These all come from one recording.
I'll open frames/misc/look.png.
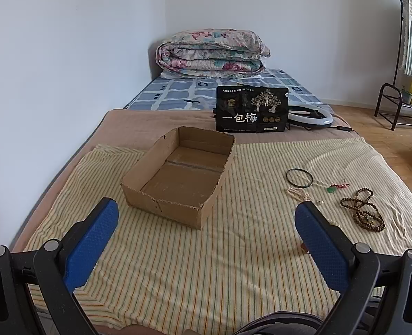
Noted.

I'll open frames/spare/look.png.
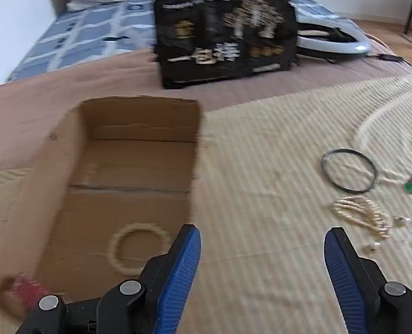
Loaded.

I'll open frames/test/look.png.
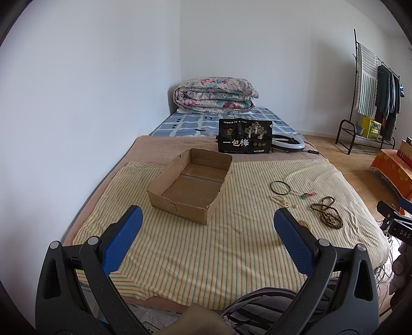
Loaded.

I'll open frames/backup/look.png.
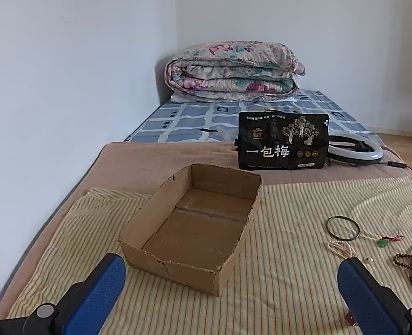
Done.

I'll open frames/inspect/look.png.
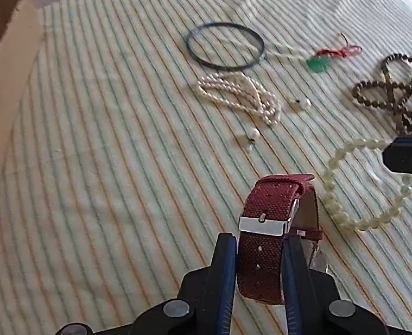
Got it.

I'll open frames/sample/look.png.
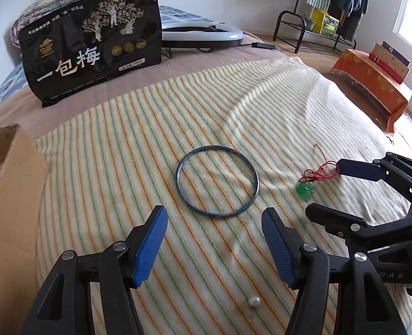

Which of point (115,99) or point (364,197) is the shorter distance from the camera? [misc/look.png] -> I'd say point (364,197).
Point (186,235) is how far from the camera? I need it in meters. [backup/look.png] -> Roughly 0.44 m from the viewpoint.
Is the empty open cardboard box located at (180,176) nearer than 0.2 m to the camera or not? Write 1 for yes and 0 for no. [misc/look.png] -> 0
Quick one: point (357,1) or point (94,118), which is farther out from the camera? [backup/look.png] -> point (357,1)
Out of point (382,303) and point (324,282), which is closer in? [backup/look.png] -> Point (382,303).
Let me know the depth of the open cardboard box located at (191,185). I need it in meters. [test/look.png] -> Its depth is about 0.48 m.
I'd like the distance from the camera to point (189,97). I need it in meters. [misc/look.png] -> 0.98 m.
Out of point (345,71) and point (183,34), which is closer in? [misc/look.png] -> Point (183,34), I think.
